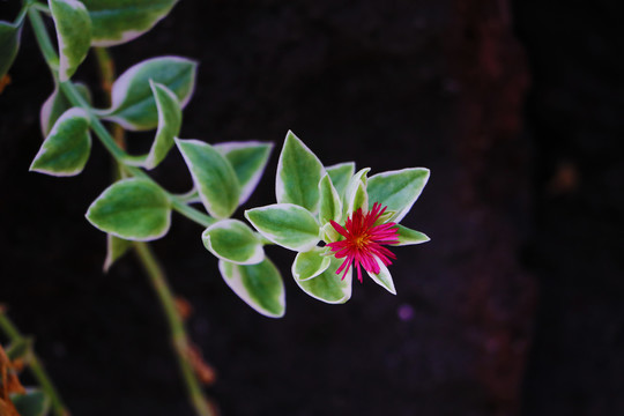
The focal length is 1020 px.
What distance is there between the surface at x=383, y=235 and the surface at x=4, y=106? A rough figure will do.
0.12 metres
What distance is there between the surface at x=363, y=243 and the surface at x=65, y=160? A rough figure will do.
0.07 metres
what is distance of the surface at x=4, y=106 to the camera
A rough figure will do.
0.26 metres
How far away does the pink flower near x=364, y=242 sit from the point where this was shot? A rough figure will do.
0.20 metres
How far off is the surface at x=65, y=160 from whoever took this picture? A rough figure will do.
0.22 metres
